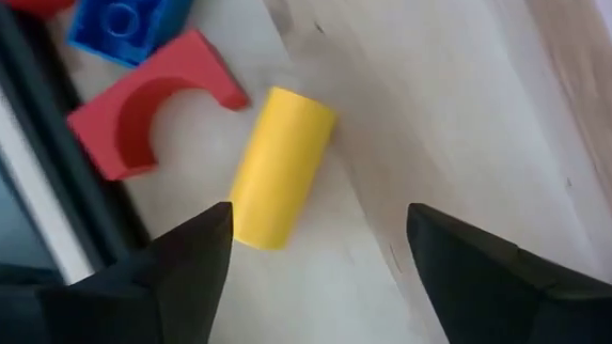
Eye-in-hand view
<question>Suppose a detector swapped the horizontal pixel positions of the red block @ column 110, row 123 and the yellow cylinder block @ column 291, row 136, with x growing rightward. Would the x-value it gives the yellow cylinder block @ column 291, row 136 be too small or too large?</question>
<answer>Too small.</answer>
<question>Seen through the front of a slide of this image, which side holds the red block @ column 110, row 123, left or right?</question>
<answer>Left.</answer>
